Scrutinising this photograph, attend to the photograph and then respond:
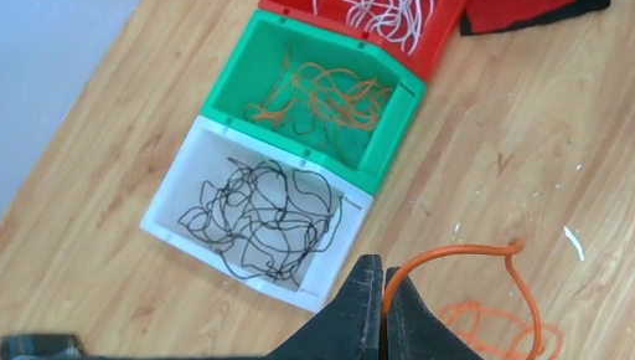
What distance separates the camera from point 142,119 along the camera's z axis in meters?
0.66

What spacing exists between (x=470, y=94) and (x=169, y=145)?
341mm

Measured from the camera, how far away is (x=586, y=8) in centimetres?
50.8

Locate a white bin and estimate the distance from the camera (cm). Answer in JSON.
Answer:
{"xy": [182, 179], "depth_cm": 53.3}

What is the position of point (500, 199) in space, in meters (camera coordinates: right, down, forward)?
(0.173, 0.018, 0.490)

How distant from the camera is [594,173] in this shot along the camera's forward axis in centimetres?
46.6

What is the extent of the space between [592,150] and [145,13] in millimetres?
553

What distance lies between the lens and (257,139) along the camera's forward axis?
1.659ft

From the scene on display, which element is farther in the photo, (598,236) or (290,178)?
(290,178)

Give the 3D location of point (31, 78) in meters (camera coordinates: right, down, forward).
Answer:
(-0.318, -0.112, 0.651)

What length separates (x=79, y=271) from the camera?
2.061ft

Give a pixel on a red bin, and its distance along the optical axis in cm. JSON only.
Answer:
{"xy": [449, 27], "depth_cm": 52.5}

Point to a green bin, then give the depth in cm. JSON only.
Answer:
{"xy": [313, 96], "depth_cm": 55.1}

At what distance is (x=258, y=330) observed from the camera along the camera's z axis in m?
0.54

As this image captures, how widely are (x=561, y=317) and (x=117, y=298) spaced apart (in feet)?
1.50

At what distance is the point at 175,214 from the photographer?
538 mm

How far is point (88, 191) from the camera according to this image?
2.155 ft

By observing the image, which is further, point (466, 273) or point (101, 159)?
point (101, 159)

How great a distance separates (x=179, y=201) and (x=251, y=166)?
0.08 metres

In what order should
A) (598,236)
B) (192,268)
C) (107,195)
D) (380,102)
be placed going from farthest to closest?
(107,195)
(192,268)
(380,102)
(598,236)
